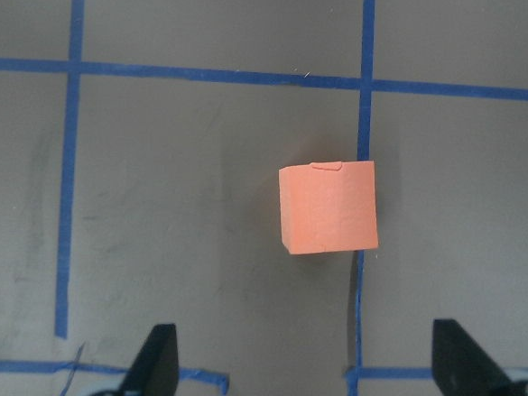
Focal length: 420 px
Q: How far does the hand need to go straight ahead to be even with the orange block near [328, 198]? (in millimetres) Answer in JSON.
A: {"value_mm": 127}
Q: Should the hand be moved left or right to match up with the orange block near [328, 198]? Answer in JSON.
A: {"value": "right"}
